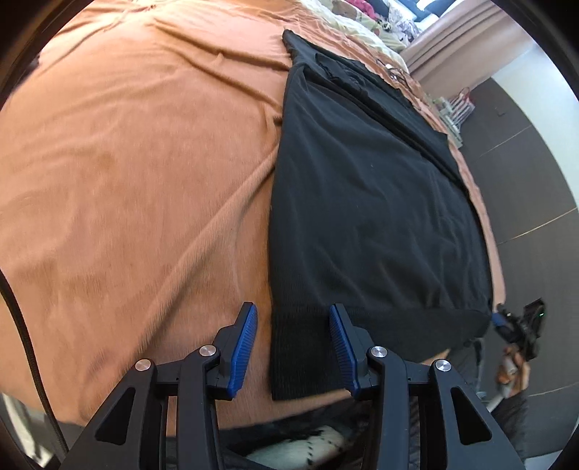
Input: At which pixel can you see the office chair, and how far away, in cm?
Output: I don't see the office chair anywhere in the frame.
Input: which one closer to camera, the spot at pixel [327, 385] or the spot at pixel [342, 203]? Reply in plain English.
Output: Depth-wise, of the spot at pixel [327, 385] and the spot at pixel [342, 203], the nearer is the spot at pixel [327, 385].
Input: Check whether the camera can see a black sweater.
Output: Yes.
Input: Where in the image can you see the bed?
Output: [127, 174]
